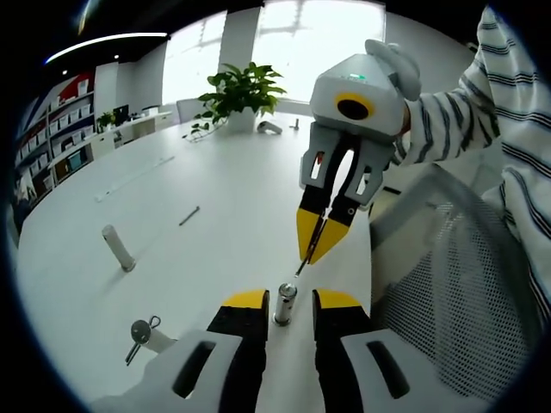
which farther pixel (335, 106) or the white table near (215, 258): the white table near (215, 258)
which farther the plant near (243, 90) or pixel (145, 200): the plant near (243, 90)
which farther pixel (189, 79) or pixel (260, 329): pixel (189, 79)
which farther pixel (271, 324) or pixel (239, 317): pixel (271, 324)
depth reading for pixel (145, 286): 15.5 cm
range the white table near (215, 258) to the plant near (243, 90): 76.8 cm
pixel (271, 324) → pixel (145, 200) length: 33.3 cm
